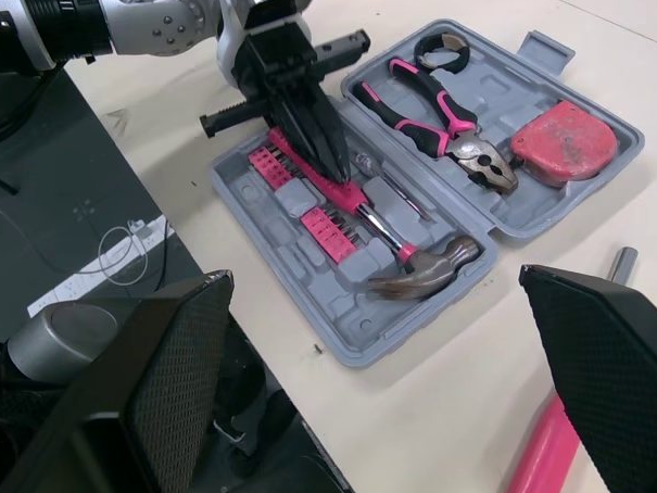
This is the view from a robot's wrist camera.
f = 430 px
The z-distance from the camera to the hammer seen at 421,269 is 26.7 cm.
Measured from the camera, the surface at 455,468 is 23.1 cm away.
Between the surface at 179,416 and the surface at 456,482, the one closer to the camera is the surface at 179,416.
